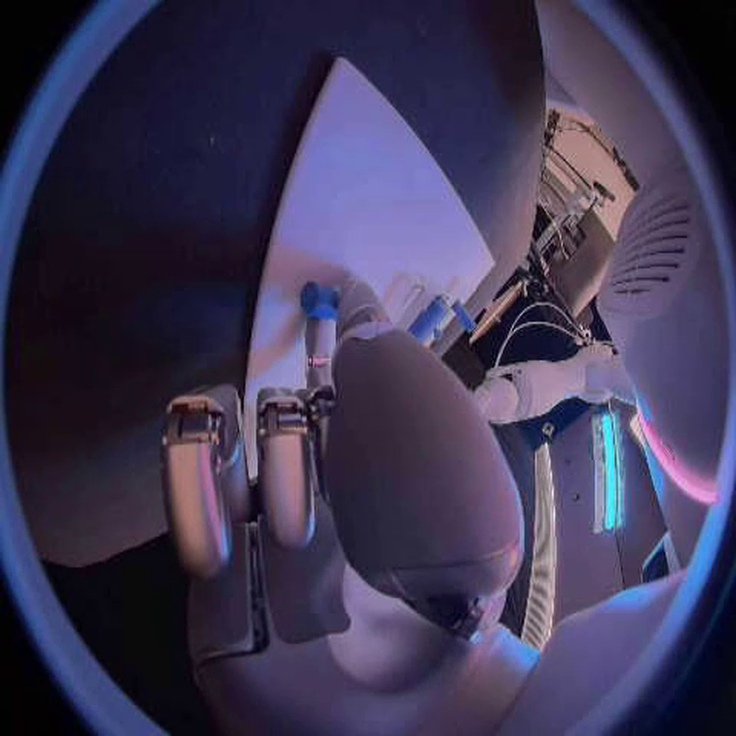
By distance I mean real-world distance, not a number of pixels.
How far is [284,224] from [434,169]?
92 millimetres

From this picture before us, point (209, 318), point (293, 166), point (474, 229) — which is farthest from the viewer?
point (474, 229)

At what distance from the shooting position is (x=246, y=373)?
0.402ft

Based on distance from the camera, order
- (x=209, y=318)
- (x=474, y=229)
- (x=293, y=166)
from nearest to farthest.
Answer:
(x=293, y=166), (x=209, y=318), (x=474, y=229)

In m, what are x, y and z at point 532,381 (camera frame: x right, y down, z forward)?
(0.379, 0.025, 0.372)

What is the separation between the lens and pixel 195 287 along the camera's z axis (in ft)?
0.217

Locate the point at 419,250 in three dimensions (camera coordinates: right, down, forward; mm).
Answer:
(44, -73, 149)

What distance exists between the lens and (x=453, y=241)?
0.562 feet

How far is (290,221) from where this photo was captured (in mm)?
73

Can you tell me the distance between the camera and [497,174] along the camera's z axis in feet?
0.443

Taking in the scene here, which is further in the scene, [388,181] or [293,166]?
[388,181]

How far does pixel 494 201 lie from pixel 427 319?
0.432 feet

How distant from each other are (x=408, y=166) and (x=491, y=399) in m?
0.411

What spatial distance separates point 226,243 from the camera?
0.064 m

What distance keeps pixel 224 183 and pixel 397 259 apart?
116mm

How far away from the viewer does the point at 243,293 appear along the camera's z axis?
0.279ft

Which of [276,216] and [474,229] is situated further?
[474,229]

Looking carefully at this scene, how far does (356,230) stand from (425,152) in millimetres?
53

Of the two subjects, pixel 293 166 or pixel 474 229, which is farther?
pixel 474 229

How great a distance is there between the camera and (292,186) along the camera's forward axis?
6.4 cm

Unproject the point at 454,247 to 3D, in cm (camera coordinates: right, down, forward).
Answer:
(9.1, -9.5, 18.2)

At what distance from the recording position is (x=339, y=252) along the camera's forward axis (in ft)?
0.337

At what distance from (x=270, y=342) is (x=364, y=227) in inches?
2.94
